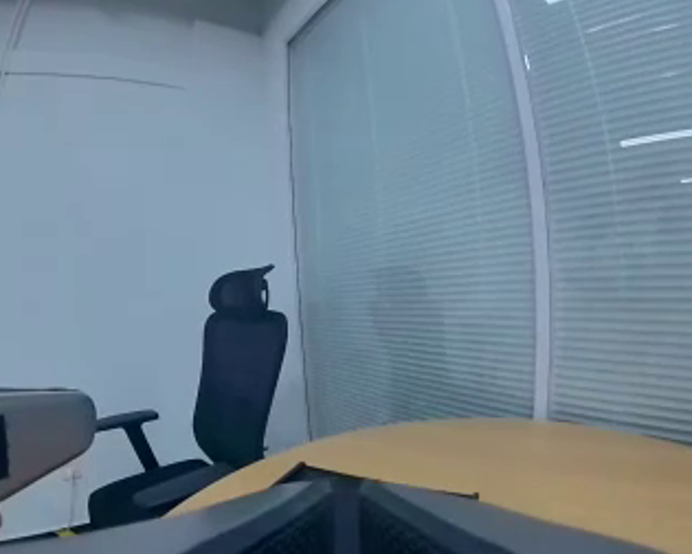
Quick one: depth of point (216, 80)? 156.4 cm
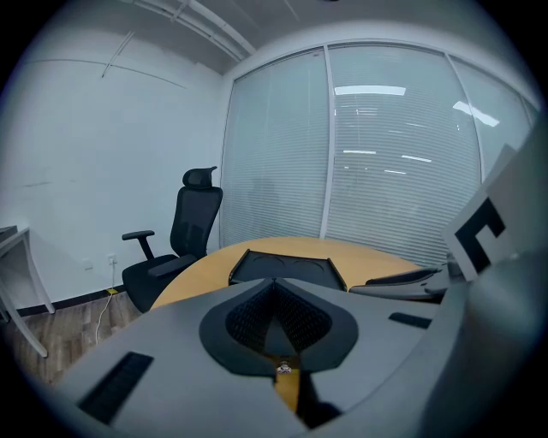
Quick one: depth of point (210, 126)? 109.8 cm
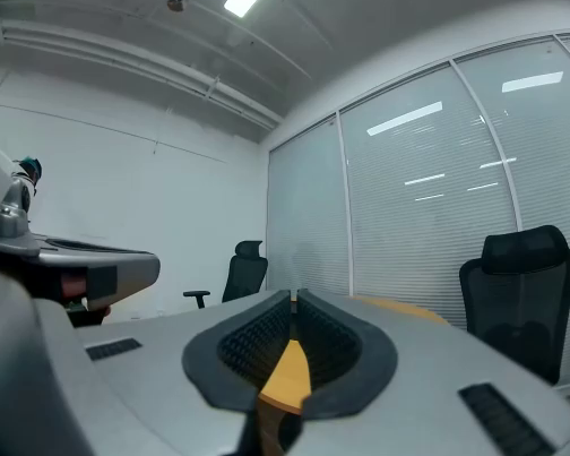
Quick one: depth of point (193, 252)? 165.6 cm
